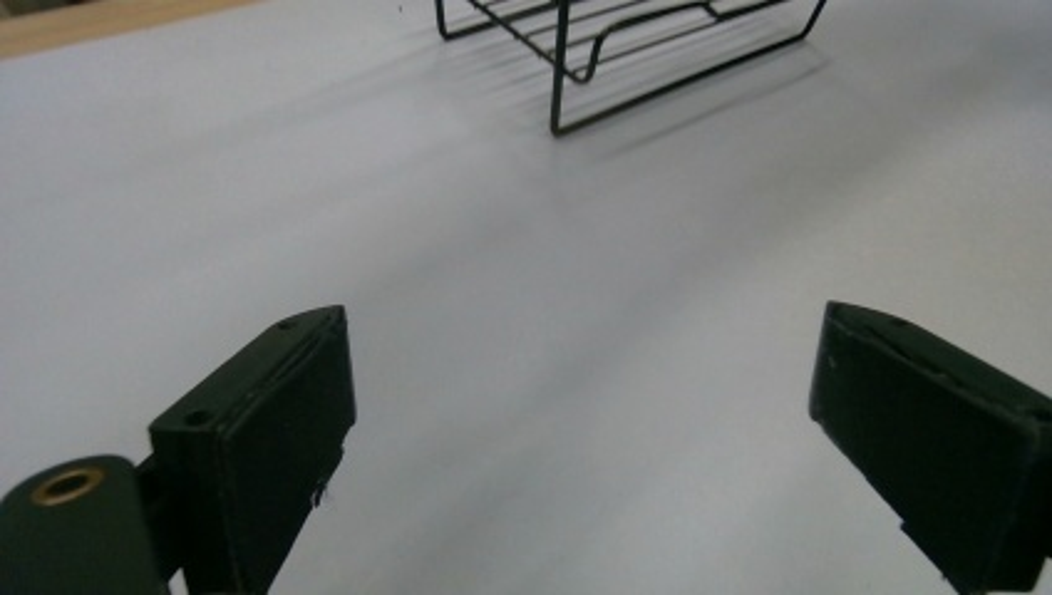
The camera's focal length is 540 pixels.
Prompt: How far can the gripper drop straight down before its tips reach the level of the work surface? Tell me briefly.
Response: The drop is 6.5 centimeters.

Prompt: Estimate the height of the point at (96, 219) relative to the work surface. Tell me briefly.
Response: It's 0.0 centimeters up.

